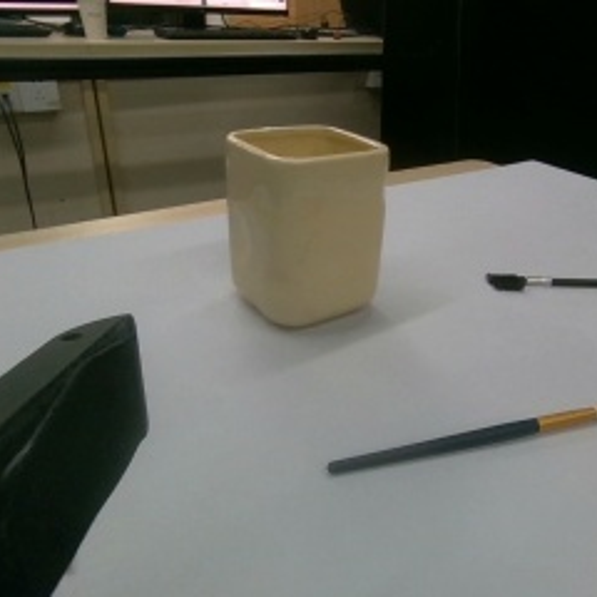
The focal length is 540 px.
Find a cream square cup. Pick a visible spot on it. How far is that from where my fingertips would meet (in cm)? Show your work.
Where the fingertips would meet: pixel (393, 329), depth ≈ 11.2 cm
Cream square cup: pixel (304, 170), depth ≈ 29.0 cm
Ahead = object depth - fingertip depth = 29.0 - 11.2 = 17.8 cm
Right of the fingertips ≈ -3.1 cm
Down from the fingertips ≈ -7.5 cm
Total distance = sqrt(ahead^2 + right^2 + down^2) = sqrt(17.8^2 + (-3.1)^2 + (-7.5)^2) = 19.6 cm
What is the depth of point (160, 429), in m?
0.260
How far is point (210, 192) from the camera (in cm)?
168.2
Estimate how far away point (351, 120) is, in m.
1.906
